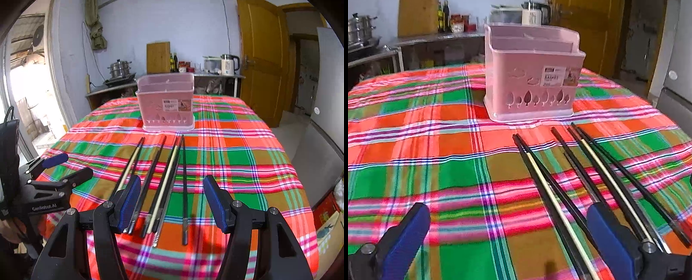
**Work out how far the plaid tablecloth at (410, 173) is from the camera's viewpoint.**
21.0 cm

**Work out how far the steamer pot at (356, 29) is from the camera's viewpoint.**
87.7 cm

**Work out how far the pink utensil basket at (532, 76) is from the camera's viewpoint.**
29.0 cm

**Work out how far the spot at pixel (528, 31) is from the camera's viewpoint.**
33.4 cm

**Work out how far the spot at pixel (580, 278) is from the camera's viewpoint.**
13.3 cm

